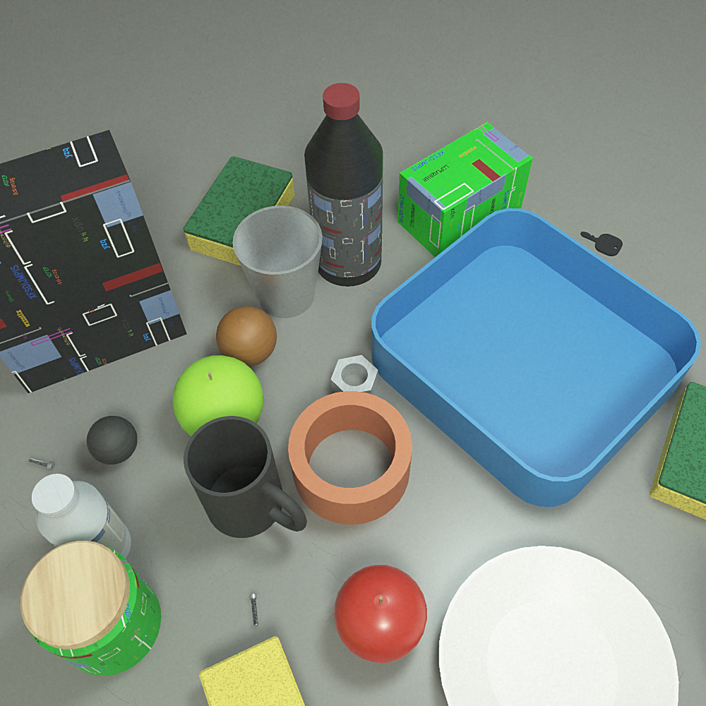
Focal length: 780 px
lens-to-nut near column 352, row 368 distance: 0.729 meters
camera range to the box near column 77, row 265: 0.633 meters
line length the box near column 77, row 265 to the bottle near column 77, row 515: 0.202 meters
